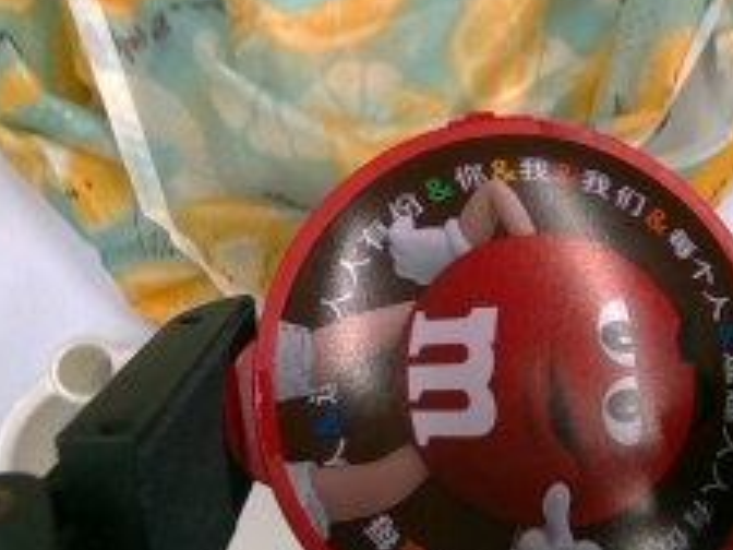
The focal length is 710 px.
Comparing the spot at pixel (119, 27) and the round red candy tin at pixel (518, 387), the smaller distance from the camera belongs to the round red candy tin at pixel (518, 387).
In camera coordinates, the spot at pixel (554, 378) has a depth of 3.1 inches.
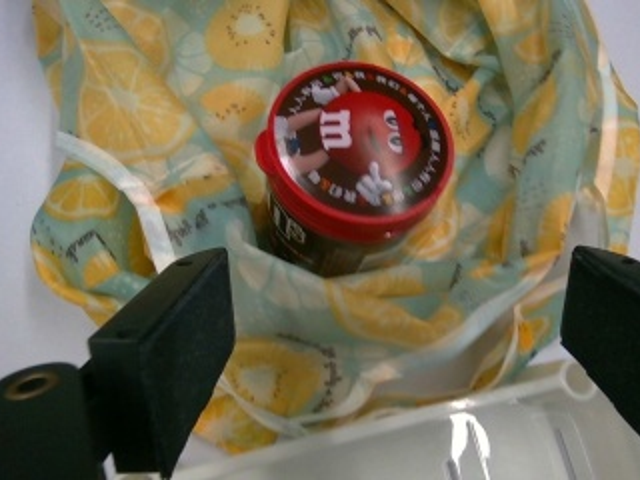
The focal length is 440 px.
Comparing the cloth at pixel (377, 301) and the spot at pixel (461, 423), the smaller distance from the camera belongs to the cloth at pixel (377, 301).
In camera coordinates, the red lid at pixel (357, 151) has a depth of 5.5 inches.
